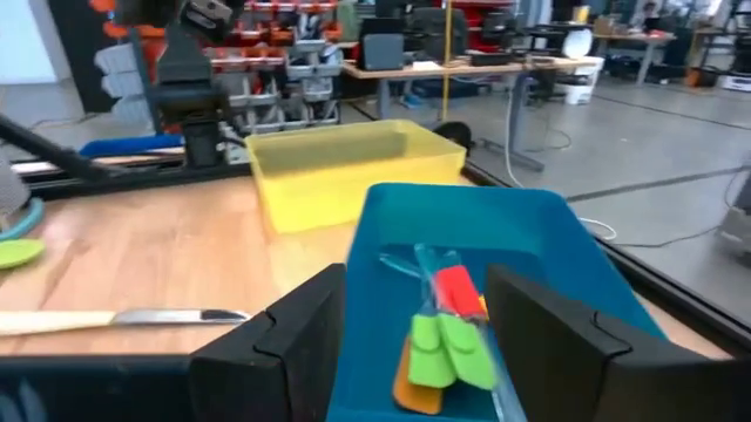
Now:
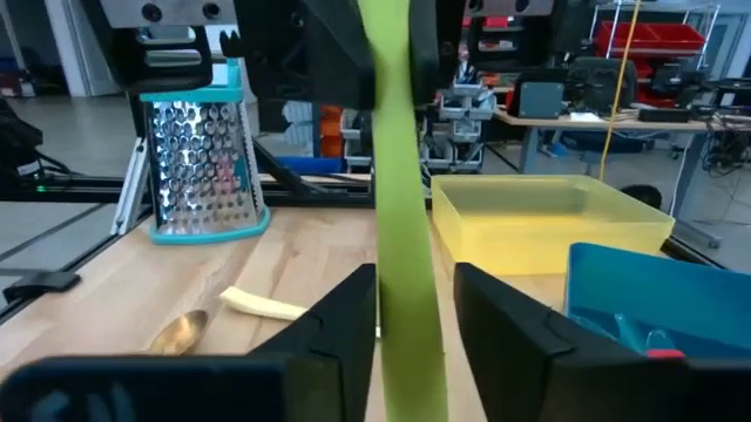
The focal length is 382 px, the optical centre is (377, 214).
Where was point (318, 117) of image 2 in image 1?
[151, 88]
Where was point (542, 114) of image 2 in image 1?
[388, 65]
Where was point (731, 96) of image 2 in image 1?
[544, 40]
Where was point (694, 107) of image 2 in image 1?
[512, 50]
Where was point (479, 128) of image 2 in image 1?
[330, 85]
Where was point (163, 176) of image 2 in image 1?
out of view
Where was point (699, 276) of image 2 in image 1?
[475, 196]
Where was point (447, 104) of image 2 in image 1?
[294, 63]
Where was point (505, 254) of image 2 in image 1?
[318, 207]
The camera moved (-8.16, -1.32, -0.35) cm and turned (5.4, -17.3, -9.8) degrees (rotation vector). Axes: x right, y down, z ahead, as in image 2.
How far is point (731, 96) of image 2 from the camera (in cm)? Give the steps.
In image 1: (544, 40)
Lens distortion: small
With the camera's turn undone = (544, 40) rotated by (-5.4, 17.3, 9.8) degrees = (729, 96)
Parallax in x = 729 − 731 = -2 px, too small to triangulate
Depth ≈ 370.6 cm
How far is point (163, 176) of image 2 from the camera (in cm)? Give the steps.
In image 1: out of view, so can't triangulate
Depth ≈ 47.8 cm
